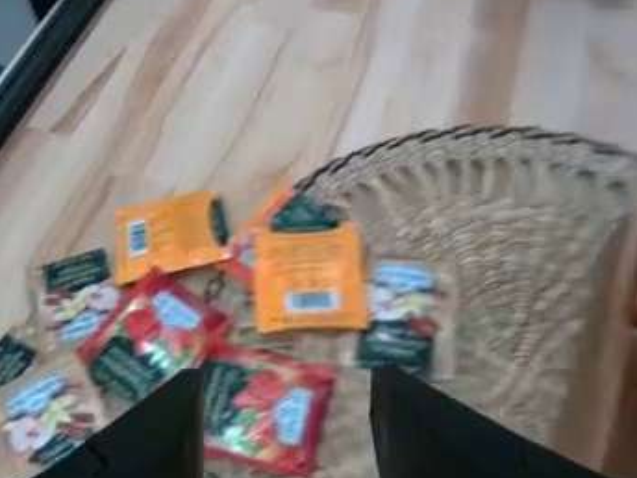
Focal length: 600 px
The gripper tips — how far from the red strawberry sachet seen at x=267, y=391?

about 22.7 centimeters

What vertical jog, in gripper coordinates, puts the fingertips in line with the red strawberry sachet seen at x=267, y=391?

down: 11.0 centimeters

